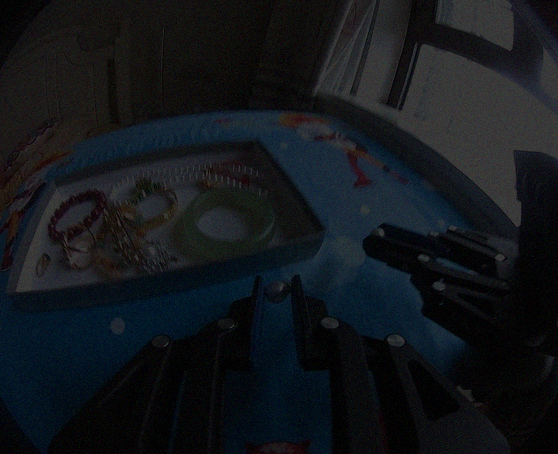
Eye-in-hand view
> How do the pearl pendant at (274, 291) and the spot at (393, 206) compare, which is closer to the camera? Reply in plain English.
From the camera's viewpoint, the closer of the pearl pendant at (274, 291) and the spot at (393, 206) is the pearl pendant at (274, 291).
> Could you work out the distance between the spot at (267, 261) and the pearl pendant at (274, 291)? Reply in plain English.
The real-world distance between the spot at (267, 261) and the pearl pendant at (274, 291) is approximately 1.5 inches.
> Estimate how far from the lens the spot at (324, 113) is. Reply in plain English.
Measured from the camera, the spot at (324, 113) is 24.6 inches away.
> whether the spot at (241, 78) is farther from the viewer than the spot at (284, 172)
yes
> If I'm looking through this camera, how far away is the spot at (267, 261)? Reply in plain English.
Measured from the camera, the spot at (267, 261) is 6.0 inches away.
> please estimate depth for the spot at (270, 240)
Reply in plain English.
From where the picture was taken, the spot at (270, 240) is about 6.7 inches away.
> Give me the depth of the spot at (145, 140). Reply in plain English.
The photo places the spot at (145, 140) at a depth of 11.6 inches.
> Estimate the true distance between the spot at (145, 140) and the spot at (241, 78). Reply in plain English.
The straight-line distance between the spot at (145, 140) and the spot at (241, 78) is 35.4 inches.
